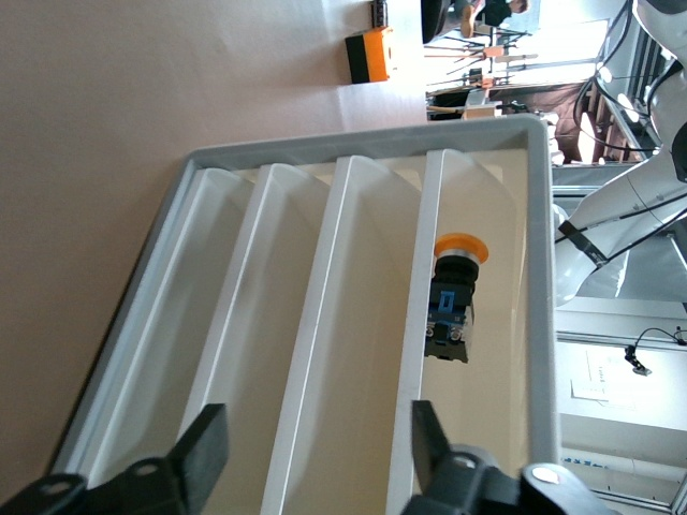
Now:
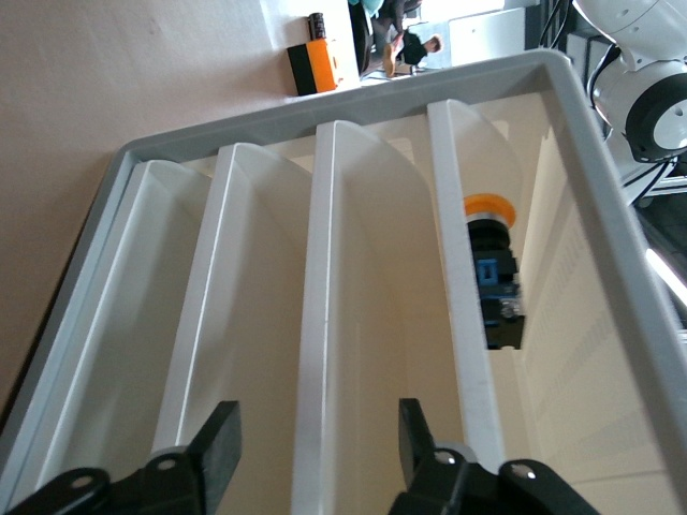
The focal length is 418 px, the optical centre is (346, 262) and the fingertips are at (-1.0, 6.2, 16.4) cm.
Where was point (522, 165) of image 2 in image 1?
[515, 201]
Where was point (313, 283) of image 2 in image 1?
[313, 292]
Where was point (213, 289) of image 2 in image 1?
[243, 283]
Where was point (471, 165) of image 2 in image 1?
[461, 203]
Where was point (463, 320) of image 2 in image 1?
[411, 340]
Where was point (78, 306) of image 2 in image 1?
[144, 293]
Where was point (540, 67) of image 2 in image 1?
[524, 131]
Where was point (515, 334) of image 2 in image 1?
[460, 352]
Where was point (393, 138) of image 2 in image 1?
[402, 169]
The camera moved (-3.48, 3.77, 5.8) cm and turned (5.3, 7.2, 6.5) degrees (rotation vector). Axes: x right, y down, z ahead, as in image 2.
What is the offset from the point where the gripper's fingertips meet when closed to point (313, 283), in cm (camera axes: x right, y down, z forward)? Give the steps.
Same point in image 1: (313, 292)
Lens distortion: small
Corrected for the turn = (313, 292) rotated by (-5.3, -7.2, -6.5) degrees = (265, 339)
Parallax in y = 339 − 283 = 56 px
Pixels from centre = 339 − 262 = 77 px
Depth = (focal length × move down − pixels from centre × move ahead) ÷ parallax = (418 × 3.77 − 77 × 5.8) ÷ 56 = (1575.86 − 446.6) ÷ 56 = 1129.26 ÷ 56 = 20.2 cm
Right of the camera = (x − centre x) × depth ÷ focal length = (313 − 346) × 20.2 ÷ 418 = -1.6 cm
Down from the camera = (y − centre y) × depth ÷ focal length = (283 − 262) × 20.2 ÷ 418 = 1.0 cm
Offset = (right, down, depth) − fingertips = (-1.6, 1.0, 20.2) − (-1.0, 6.2, 16.4) = (-0.6, -5.2, 3.8) cm
Is that point where the fingertips would close? no
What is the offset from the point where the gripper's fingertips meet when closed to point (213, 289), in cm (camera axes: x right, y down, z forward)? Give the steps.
Same point in image 1: (243, 283)
Lens distortion: small
Corrected for the turn = (243, 283) rotated by (-5.3, -7.2, -6.5) degrees = (189, 339)
Parallax in y = 339 − 289 = 50 px
Pixels from centre = 339 − 262 = 77 px
Depth = (focal length × move down − pixels from centre × move ahead) ÷ parallax = (418 × 3.77 − 77 × 5.8) ÷ 50 = (1575.86 − 446.6) ÷ 50 = 1129.26 ÷ 50 = 22.6 cm
Right of the camera = (x − centre x) × depth ÷ focal length = (213 − 346) × 22.6 ÷ 418 = -7.2 cm
Down from the camera = (y − centre y) × depth ÷ focal length = (289 − 262) × 22.6 ÷ 418 = 1.5 cm
Offset = (right, down, depth) − fingertips = (-7.2, 1.5, 22.6) − (-1.0, 6.2, 16.4) = (-6.2, -4.7, 6.2) cm
Is that point where the fingertips would close? no
